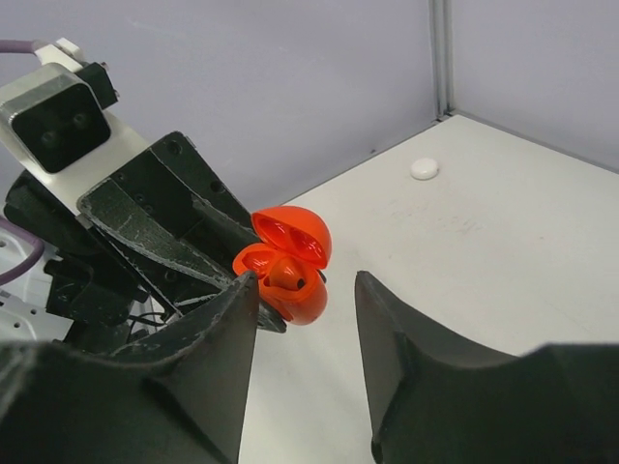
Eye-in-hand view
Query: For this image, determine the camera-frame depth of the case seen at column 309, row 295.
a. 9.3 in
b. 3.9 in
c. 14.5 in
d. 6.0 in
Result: d
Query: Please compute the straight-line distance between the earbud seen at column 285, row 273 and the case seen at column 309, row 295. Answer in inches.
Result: 0.5 in
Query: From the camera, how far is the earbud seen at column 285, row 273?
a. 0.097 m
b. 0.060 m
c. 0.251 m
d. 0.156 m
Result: d
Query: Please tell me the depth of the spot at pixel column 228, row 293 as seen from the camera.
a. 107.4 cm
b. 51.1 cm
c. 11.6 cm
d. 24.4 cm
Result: c
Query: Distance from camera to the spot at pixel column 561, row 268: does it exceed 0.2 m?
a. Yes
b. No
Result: a
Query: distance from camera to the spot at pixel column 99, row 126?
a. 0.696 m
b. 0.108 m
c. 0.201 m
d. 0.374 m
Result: c
